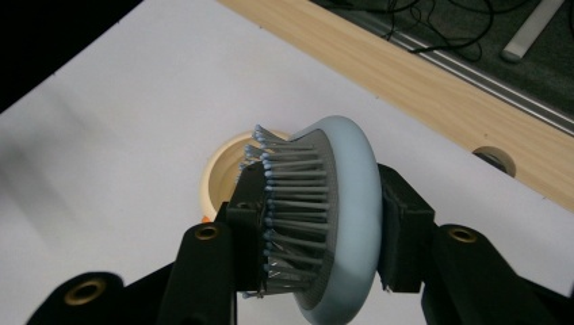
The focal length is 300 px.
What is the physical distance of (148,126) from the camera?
38.4cm

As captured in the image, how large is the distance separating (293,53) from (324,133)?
0.329 m

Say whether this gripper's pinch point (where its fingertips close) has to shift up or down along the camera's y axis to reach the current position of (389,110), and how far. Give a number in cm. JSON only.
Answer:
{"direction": "up", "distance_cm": 6.9}

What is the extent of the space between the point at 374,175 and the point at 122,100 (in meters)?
0.418

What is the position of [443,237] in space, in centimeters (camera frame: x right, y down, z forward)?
(3.6, 1.7, 6.7)

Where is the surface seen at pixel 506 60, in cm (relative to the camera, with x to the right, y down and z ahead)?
(86.4, -40.0, 114.3)

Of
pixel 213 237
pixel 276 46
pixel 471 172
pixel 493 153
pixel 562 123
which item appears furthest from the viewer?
pixel 562 123

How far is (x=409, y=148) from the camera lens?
0.330 m

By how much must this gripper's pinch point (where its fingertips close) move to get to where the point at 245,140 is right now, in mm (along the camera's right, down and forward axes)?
(-43, -25, 134)

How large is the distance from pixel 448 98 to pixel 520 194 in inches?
5.48

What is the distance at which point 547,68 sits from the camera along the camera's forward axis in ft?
3.642

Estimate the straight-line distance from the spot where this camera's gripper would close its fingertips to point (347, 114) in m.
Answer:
0.260

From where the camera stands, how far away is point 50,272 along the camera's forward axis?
32.6 centimetres

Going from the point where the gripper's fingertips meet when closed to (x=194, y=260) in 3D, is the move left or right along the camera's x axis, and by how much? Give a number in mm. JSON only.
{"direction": "left", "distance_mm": 28}

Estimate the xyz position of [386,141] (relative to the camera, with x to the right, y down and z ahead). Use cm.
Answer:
(11.4, -2.4, 33.7)

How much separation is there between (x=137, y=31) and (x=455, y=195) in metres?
0.493

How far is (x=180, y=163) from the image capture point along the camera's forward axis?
0.358 meters

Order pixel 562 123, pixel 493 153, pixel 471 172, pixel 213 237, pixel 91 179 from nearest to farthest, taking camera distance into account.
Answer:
pixel 213 237
pixel 471 172
pixel 493 153
pixel 91 179
pixel 562 123

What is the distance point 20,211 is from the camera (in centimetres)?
35.9

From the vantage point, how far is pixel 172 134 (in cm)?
37.5

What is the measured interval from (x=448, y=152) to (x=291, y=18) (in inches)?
11.87

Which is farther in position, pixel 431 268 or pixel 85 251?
pixel 85 251

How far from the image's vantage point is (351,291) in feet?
0.253

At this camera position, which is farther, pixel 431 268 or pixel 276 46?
pixel 276 46

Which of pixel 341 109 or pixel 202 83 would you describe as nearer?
pixel 341 109

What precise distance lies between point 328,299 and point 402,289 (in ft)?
0.065

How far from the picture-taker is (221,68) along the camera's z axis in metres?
0.406
